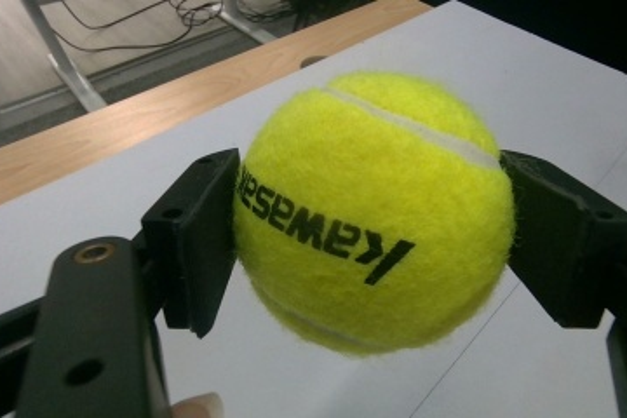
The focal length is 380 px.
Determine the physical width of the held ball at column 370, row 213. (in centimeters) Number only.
6.8

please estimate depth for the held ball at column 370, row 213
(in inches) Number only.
3.1

